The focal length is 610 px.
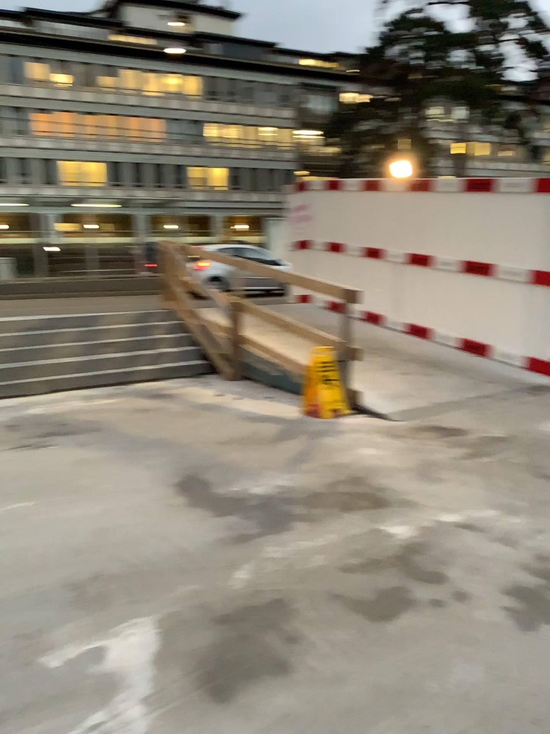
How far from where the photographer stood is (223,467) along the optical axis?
413cm

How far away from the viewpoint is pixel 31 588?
2711mm

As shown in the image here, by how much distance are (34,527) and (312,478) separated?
5.48ft

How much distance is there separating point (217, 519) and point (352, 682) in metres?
1.42

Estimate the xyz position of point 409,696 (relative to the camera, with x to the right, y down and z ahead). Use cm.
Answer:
(45, 112, 201)

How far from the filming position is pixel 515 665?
216 cm

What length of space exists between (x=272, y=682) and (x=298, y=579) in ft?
2.17

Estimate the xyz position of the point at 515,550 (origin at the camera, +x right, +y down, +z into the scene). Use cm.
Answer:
(119, 94, 299)

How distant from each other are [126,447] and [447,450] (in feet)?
7.75

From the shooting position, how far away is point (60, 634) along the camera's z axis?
7.84 feet

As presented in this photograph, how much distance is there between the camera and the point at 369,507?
347cm

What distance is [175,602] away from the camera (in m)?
2.59

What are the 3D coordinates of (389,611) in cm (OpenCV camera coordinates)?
(47, 102, 248)

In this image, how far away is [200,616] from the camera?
248 cm

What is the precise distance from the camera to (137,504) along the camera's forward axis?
3.56 m

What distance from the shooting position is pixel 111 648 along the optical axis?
2.30 metres

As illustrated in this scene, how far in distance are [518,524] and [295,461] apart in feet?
4.99
